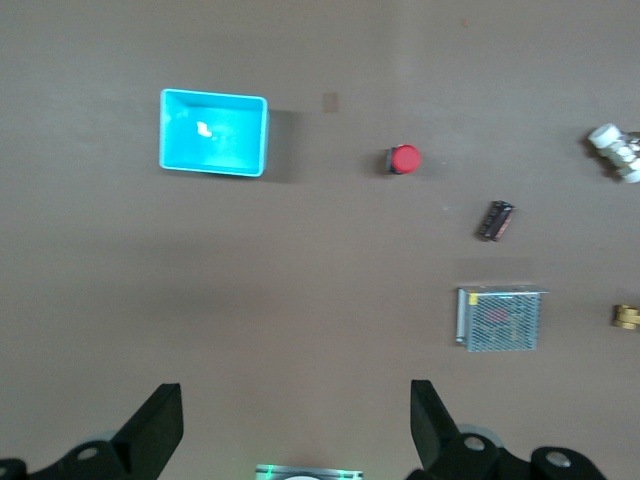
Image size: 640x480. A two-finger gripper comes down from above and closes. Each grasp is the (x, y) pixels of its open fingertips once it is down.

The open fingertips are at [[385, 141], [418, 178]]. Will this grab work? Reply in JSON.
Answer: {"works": true}

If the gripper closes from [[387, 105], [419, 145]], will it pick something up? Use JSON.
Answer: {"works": false, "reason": "slips"}

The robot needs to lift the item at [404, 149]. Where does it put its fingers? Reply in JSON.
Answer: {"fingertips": [[399, 138], [405, 180]]}

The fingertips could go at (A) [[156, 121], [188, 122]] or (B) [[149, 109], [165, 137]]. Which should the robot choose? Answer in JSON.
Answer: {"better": "A", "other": "finger_hits_object"}

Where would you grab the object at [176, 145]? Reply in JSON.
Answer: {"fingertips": [[206, 118], [207, 78]]}

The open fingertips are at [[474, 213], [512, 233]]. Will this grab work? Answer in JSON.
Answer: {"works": true}

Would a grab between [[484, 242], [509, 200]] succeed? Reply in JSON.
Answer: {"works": true}

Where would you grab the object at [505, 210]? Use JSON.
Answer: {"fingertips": [[476, 211], [514, 228]]}

